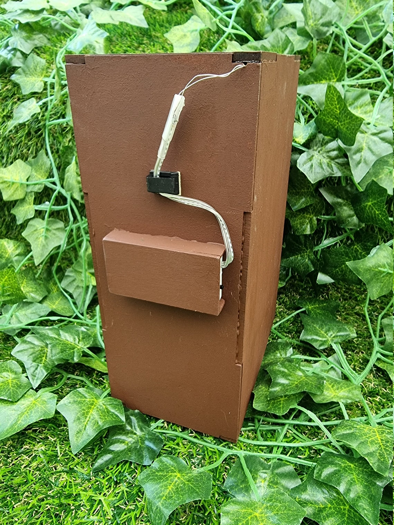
How far is it from the brown wooden box at 210,172 over to the spot at 84,135?

8.1 cm

Could you check which is nearer to the camera, the brown wooden box at 210,172 or the green leaf at 260,477?

the brown wooden box

Is the separation between the white wire at 218,217 and the camera under 44 cm? Yes or no?

yes

is the wire coming from box lid at 164,148 closer than 50 cm to the camera
Yes or no?

yes

From where this photo was taken, how far away is the spot at 178,325?

36.4 cm

Of the spot at 84,135 and the spot at 162,446, which is a longer way from the camera?

the spot at 162,446

Find the distance between the spot at 318,337 and the camera.

47.1 cm

